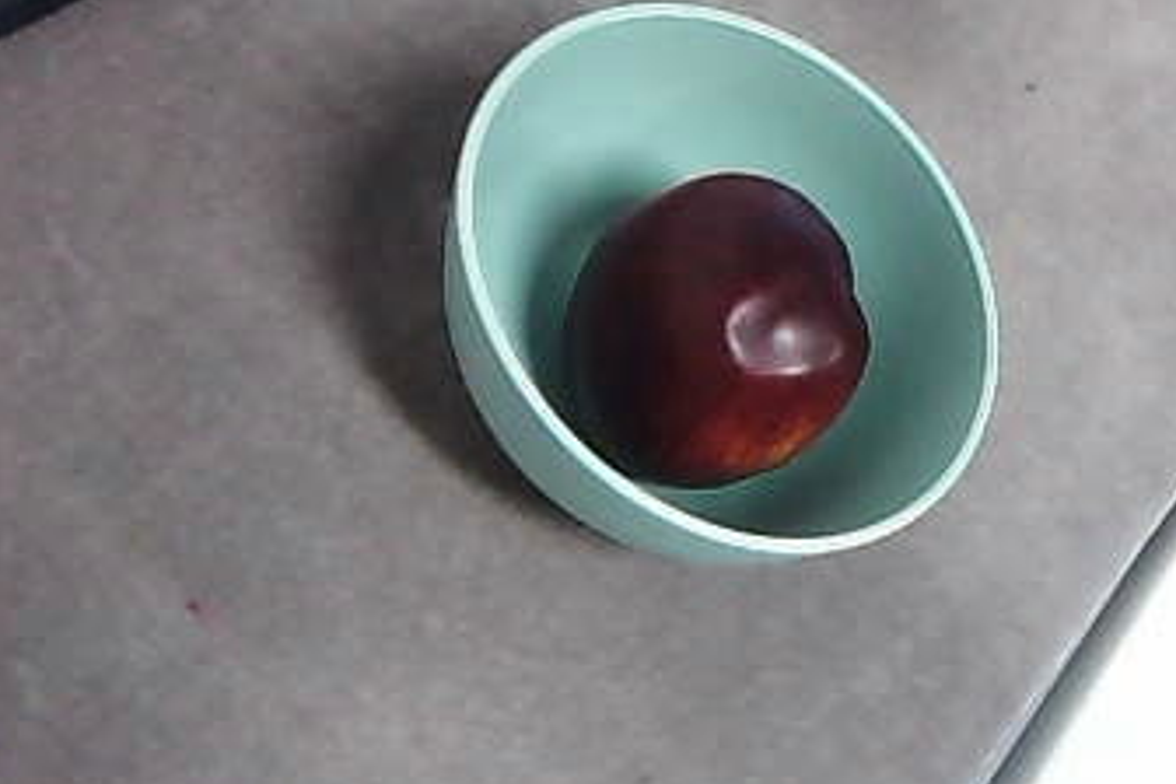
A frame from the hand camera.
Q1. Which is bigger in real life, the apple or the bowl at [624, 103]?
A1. The bowl

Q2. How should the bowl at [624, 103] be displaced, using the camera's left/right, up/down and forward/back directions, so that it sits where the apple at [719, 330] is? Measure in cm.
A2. 2.2 cm right, 5.3 cm down, 3.5 cm back

